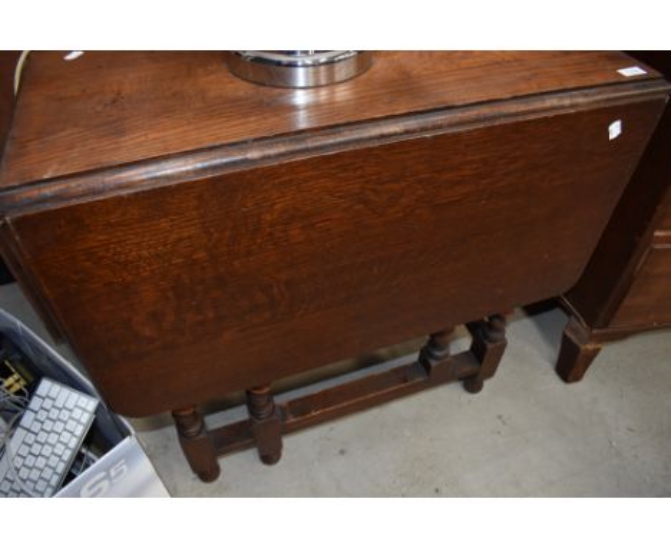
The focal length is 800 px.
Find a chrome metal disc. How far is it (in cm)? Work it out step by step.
Pixel: (298, 66)
Edge pixels: (228, 66), (369, 65)
Span in pixels = sqrt((369 - 228)**2 + (66 - 65)**2) = 141 px
Physical span ~ 17.0 cm
Distance from the camera = focal length * physical span / span in pixels = 800 * 17.0 / 141 = 96.5 cm
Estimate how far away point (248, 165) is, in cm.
86.6
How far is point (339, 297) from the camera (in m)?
1.033
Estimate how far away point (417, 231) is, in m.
1.007
